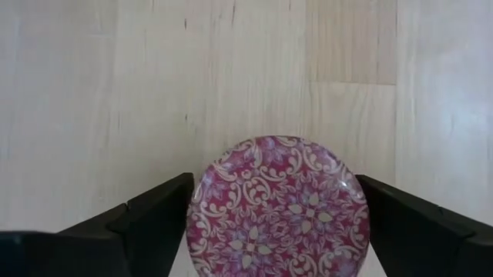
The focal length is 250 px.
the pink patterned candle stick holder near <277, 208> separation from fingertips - 1.1 in.
